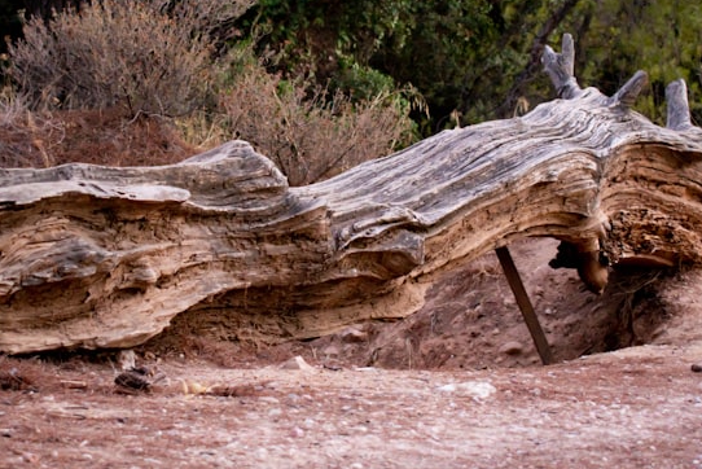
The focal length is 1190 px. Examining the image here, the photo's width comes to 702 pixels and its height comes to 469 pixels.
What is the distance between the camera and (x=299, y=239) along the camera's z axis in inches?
226

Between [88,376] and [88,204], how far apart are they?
0.74 meters

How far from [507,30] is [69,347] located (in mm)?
11144

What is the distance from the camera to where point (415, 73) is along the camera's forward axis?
47.9ft

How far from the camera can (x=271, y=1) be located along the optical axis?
1282cm

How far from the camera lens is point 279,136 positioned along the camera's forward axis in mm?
9111

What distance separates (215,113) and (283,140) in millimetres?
594

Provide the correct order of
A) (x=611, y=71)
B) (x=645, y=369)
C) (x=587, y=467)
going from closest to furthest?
1. (x=587, y=467)
2. (x=645, y=369)
3. (x=611, y=71)

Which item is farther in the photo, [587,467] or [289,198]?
[289,198]

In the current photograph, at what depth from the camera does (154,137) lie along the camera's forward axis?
8.30 meters

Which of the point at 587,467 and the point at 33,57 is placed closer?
the point at 587,467

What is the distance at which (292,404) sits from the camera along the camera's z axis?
4.80m

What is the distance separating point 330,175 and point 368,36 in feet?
15.3

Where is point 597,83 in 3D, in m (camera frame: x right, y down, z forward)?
(3.04, -1.87, 15.00)

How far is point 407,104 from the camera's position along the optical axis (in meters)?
12.0

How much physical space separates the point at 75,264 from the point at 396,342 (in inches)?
145

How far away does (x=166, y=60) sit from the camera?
28.0ft

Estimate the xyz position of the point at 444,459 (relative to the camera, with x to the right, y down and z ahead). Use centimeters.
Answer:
(33, 79, 423)

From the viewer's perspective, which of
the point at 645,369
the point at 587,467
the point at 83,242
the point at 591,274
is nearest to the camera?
the point at 587,467

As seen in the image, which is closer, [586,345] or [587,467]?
[587,467]

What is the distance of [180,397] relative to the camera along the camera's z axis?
15.9ft

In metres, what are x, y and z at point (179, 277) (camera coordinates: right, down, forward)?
(-0.80, 0.20, 5.50)

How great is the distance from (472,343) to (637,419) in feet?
10.4
